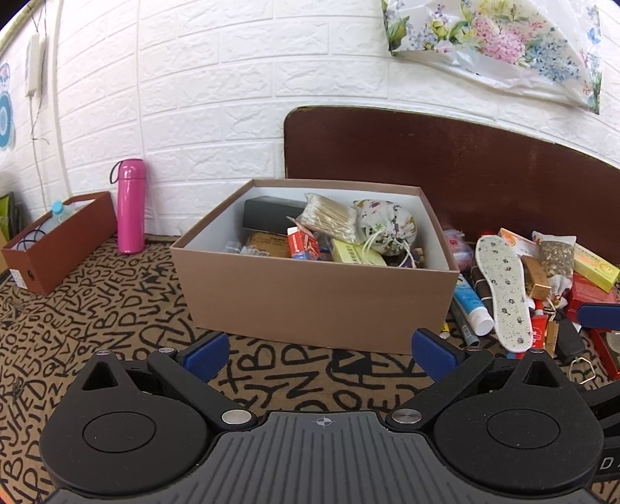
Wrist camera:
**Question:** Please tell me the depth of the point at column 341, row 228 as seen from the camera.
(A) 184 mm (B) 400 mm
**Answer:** B

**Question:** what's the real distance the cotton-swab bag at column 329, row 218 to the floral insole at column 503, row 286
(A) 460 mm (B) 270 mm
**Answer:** B

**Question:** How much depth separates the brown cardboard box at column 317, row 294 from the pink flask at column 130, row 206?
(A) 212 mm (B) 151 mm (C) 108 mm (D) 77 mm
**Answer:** A

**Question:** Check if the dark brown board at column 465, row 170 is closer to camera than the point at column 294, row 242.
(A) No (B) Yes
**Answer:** A

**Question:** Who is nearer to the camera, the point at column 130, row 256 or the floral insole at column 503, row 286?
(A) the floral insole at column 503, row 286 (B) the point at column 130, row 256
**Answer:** A

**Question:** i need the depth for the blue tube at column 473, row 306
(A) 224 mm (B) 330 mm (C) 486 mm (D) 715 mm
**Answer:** B

